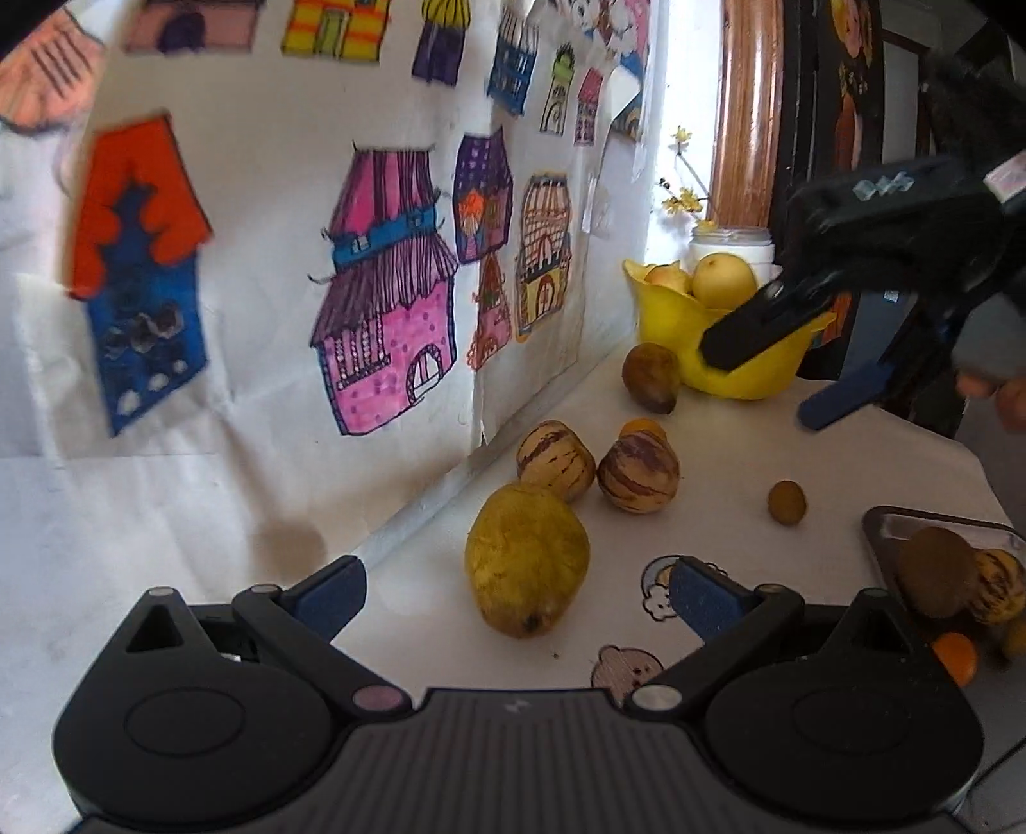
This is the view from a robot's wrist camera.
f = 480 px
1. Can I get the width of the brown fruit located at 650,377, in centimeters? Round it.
5 cm
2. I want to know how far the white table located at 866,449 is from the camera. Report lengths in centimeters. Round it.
37 cm
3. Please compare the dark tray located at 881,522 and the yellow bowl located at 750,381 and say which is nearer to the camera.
The dark tray
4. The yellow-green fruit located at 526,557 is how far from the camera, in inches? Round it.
7 in
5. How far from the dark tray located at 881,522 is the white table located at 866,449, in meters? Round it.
0.14 m
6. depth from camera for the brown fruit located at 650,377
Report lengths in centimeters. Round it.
37 cm
